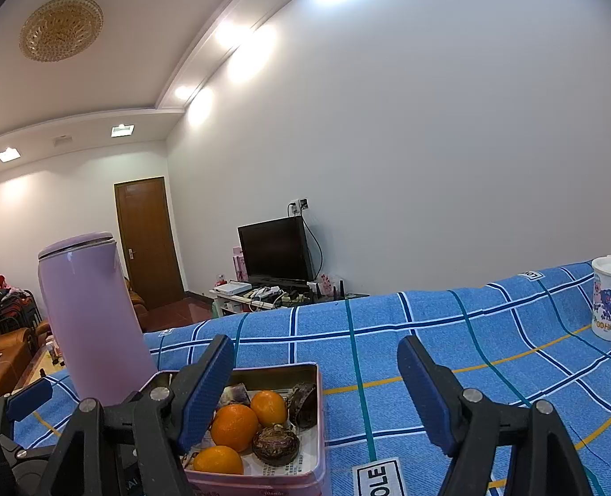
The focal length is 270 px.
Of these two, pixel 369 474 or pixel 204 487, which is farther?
pixel 369 474

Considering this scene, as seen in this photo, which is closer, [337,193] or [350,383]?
[350,383]

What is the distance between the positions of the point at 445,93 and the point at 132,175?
4.33 meters

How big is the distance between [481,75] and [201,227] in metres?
3.24

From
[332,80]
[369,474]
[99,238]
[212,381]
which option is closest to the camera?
[212,381]

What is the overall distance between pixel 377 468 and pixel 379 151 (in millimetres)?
1489

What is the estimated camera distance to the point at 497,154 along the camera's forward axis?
0.95 meters

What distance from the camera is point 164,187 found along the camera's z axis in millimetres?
4018

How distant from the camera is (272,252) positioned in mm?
2030

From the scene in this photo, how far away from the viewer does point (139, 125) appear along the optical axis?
3188mm

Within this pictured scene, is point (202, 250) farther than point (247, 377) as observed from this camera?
Yes

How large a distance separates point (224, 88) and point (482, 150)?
2520mm

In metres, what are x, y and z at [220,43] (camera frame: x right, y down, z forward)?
(-0.882, -2.102, 2.108)

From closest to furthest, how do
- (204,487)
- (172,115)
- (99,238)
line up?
(204,487) → (99,238) → (172,115)

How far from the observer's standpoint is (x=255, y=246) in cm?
218.3

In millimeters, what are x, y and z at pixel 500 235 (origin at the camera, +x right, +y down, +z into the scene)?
(888, -72, 1020)

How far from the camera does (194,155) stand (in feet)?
10.38

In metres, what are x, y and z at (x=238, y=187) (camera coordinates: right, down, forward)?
(-0.635, -0.576, 2.486)

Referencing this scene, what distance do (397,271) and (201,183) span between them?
2.57 metres

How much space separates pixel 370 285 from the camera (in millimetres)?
1613

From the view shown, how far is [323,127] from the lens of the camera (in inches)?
65.07

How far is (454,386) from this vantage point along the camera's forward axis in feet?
0.23

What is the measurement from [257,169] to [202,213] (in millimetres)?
1287
